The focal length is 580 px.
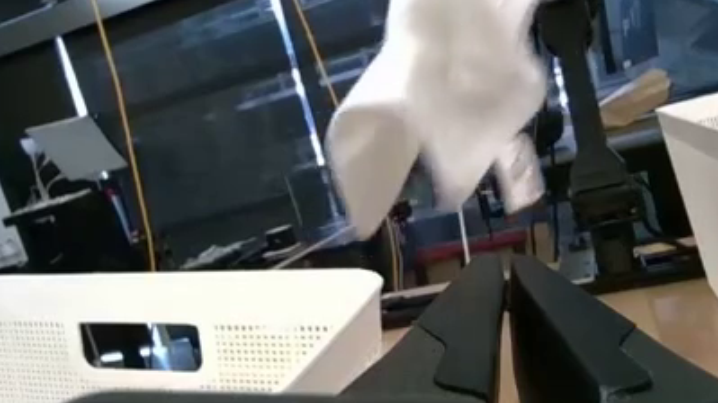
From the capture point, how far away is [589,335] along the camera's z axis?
0.07 m

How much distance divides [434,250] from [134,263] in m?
1.54

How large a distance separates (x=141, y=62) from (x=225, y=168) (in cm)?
83.0

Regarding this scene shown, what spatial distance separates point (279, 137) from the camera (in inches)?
137.05

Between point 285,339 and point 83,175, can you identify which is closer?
point 285,339

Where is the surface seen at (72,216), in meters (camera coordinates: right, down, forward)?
(-1.233, 0.063, 2.721)

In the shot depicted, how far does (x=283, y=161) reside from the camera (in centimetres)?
349.2

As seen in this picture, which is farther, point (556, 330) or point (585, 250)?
point (585, 250)

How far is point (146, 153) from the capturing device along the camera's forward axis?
374.3cm

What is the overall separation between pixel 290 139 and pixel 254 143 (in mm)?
224

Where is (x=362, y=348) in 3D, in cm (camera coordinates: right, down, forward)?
(0.2, 6.1, 24.5)

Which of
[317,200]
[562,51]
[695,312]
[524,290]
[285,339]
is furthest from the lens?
[317,200]

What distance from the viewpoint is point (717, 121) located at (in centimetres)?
59.4

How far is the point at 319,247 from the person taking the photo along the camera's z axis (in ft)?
7.67

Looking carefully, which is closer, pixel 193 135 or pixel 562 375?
pixel 562 375

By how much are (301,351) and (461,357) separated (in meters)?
0.23

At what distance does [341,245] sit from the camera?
93.33 inches

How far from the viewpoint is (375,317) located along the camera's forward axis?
256 mm

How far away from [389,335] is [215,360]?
54.0 centimetres

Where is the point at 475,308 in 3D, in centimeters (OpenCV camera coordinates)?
(1.6, 1.5, 7.8)

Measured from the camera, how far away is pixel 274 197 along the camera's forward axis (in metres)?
3.53

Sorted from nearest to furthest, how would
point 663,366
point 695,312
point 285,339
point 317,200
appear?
point 663,366 → point 285,339 → point 695,312 → point 317,200

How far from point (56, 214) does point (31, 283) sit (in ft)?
8.64
